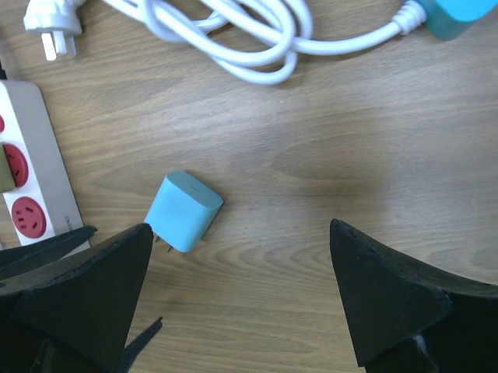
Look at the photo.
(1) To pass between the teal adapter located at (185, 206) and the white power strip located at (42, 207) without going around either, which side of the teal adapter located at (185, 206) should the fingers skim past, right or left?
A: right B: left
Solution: B
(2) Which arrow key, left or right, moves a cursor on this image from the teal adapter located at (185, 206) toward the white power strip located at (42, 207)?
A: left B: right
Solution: A
